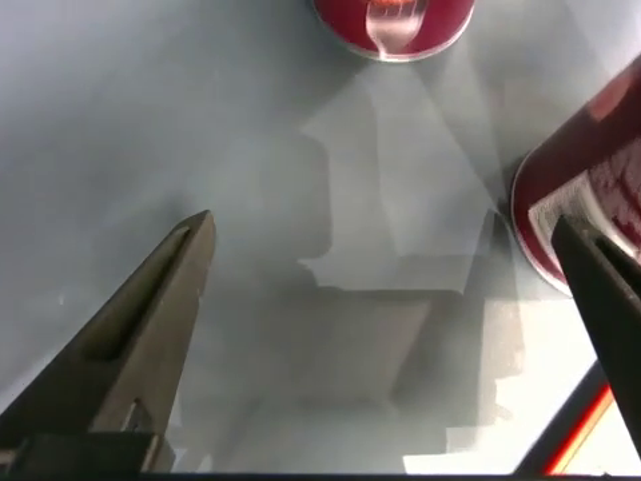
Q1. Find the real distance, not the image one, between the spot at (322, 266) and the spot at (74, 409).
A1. About 9cm.

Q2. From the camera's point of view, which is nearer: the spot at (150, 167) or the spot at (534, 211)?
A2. The spot at (534, 211).

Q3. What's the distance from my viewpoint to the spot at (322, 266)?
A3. About 15cm.

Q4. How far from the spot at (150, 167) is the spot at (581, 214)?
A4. About 14cm.

